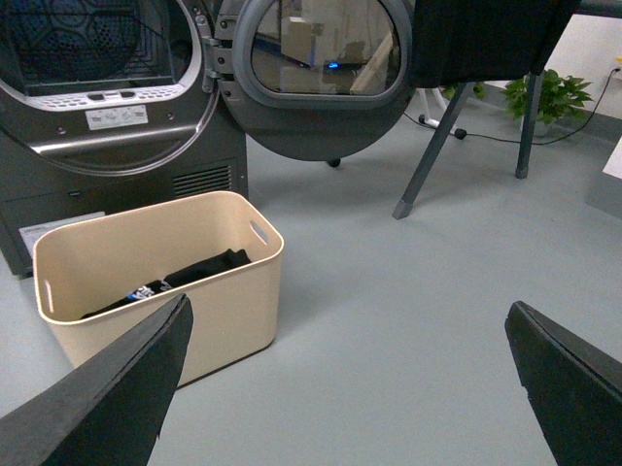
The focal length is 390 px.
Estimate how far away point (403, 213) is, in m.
1.312
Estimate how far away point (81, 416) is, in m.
0.060
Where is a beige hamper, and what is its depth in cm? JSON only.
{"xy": [210, 290], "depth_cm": 58.5}
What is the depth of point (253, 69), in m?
0.866
